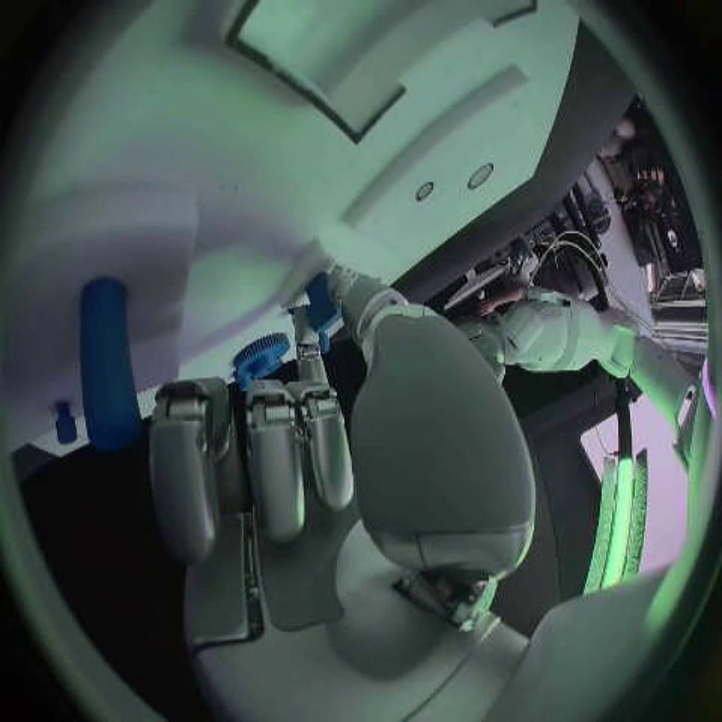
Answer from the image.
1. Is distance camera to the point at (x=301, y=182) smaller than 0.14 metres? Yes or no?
Yes
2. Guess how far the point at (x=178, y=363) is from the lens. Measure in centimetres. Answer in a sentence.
Measured from the camera, the point at (x=178, y=363) is 11.4 centimetres away.
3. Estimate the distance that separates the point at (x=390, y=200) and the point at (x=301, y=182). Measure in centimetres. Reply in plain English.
Straight-line distance, the point at (x=390, y=200) to the point at (x=301, y=182): 5.1 centimetres.
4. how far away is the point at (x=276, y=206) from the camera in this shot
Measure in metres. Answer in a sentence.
The depth of the point at (x=276, y=206) is 0.071 metres.
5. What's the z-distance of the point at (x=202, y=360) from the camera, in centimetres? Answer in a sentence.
From the lens, the point at (x=202, y=360) is about 13.6 centimetres away.
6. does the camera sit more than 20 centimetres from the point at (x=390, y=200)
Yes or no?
No
